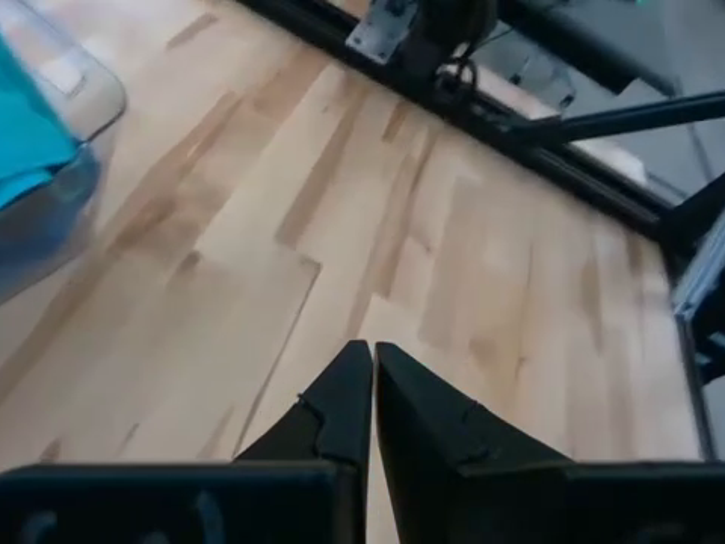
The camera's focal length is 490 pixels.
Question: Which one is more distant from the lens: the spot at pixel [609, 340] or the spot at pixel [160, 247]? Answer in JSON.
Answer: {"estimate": "spot at pixel [609, 340]"}

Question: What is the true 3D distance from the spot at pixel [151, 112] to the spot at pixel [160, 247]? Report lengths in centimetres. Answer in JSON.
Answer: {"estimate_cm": 13.1}

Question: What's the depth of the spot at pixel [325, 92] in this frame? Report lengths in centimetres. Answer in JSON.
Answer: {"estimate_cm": 49.3}

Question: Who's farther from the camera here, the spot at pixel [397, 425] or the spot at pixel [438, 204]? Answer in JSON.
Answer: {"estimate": "spot at pixel [438, 204]"}

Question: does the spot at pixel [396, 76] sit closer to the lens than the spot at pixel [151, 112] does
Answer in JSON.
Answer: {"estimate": false}

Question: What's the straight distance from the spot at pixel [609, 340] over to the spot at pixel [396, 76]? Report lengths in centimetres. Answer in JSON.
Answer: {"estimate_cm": 34.4}

